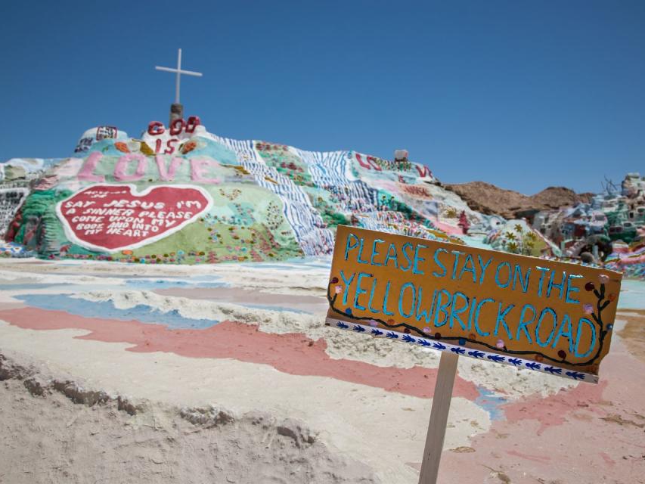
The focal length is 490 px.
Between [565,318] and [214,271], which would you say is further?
[214,271]

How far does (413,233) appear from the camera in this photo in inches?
975

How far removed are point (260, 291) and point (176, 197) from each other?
9.49 metres

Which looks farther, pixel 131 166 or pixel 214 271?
pixel 131 166

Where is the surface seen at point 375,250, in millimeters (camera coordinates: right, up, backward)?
(297, -49, -2732)

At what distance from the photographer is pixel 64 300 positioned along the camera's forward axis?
7789 millimetres

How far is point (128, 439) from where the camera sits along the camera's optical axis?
324cm

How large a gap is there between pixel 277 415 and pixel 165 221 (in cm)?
1524

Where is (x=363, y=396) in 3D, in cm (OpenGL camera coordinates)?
(37, -140, -439)

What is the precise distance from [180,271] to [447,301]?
11770 mm

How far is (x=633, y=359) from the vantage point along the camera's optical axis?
6138mm

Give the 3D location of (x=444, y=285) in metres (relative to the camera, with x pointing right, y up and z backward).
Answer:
(0.66, -0.24, -2.64)

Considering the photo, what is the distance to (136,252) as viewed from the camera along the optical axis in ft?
53.0

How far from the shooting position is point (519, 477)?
3109mm

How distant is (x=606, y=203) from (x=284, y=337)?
27.0m

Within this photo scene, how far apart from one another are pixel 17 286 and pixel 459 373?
8560 mm

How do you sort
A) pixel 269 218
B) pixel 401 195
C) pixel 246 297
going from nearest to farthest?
pixel 246 297, pixel 269 218, pixel 401 195

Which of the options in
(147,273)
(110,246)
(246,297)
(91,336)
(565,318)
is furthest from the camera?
(110,246)

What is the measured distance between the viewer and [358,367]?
5281mm

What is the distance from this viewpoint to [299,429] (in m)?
3.07

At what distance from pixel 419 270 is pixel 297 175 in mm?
25941

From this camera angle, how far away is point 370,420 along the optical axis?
3869mm

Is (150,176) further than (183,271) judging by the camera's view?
Yes
